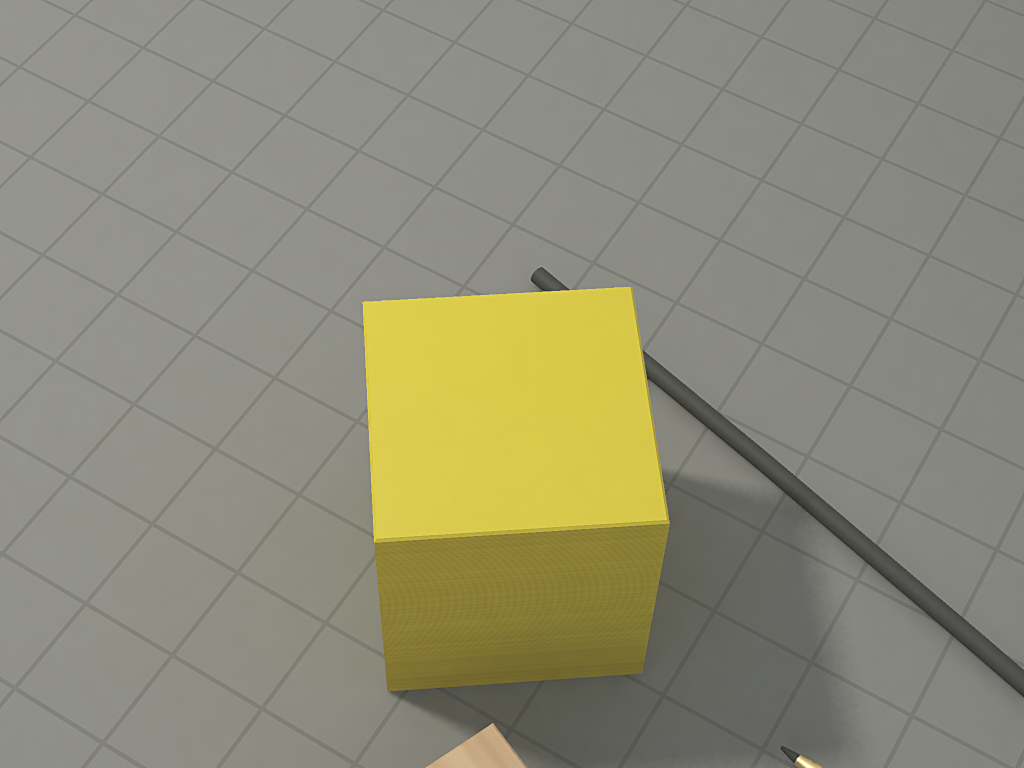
**Question:** what depth is the block @ x=512, y=487 at
(Unit: centimetres)
**Answer:** around 33.7 centimeters

**Question:** How far from the spot at x=408, y=611 is the block @ x=512, y=487 in centimetres?
**Answer:** around 3.7 centimeters

**Question:** I need to know which of the spot at x=792, y=491 and the spot at x=513, y=371 is farther from the camera.
**Answer:** the spot at x=792, y=491

**Question:** What's the z-distance of the spot at x=217, y=611 from the camera in centimetres?
**Answer:** around 39.5 centimeters

**Question:** Compute the depth of the spot at x=969, y=353 in camera coordinates. (Unit: centimetres)
**Answer:** around 44.0 centimeters

**Question:** Distance of the spot at x=861, y=98 from the lens in centimetres?
**Answer:** around 48.9 centimeters

**Question:** what depth is the spot at x=365, y=582 at
(Unit: centimetres)
**Answer:** around 40.0 centimeters

